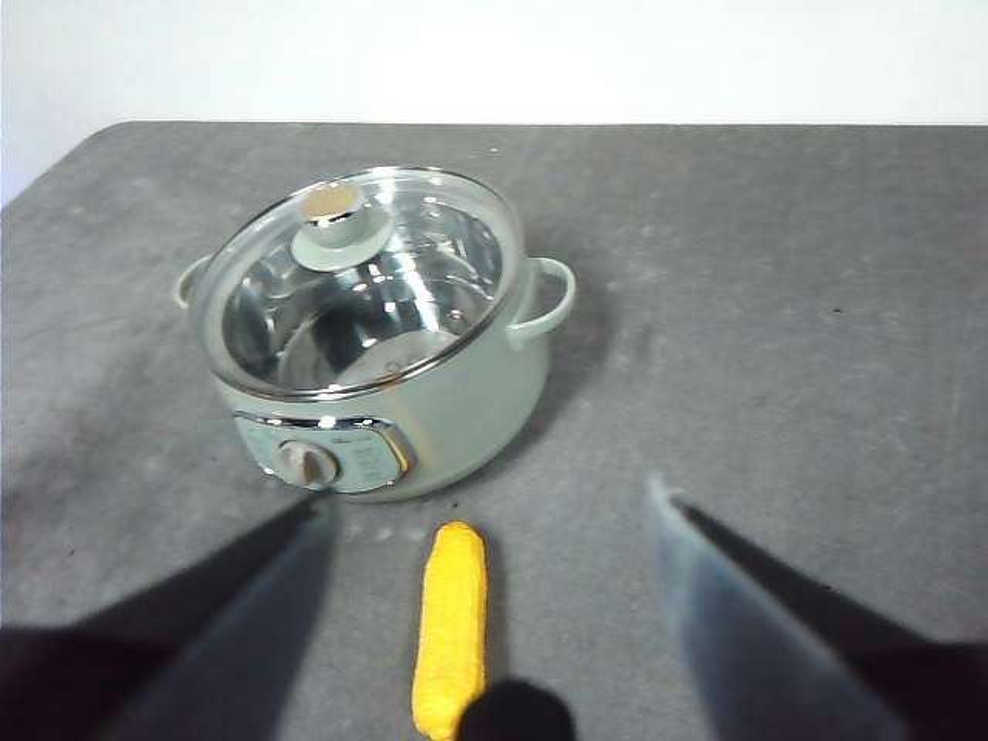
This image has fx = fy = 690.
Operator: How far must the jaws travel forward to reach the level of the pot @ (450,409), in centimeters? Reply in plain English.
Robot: Along the gripper's pointing direction, the pot @ (450,409) lies ahead of the fingertips by 29.8 centimeters.
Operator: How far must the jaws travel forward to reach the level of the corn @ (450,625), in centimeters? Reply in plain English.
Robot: Along the gripper's pointing direction, the corn @ (450,625) lies ahead of the fingertips by 22.2 centimeters.
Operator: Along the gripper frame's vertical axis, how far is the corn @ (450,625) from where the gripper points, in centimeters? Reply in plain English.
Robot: In the gripper's own frame, the vertical correction needed to align with the corn @ (450,625) is 21.7 centimeters down.
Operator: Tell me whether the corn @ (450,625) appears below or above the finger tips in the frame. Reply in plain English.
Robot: The corn @ (450,625) appears below the finger tips in the frame.
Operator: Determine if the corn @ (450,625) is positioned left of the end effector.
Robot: yes
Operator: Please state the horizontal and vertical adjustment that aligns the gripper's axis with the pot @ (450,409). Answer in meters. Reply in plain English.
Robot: The sideways and vertical offset from the gripper's axis to the pot @ (450,409) is 0.036 meters left and 0.112 meters down.
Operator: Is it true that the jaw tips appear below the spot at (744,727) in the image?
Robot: No.
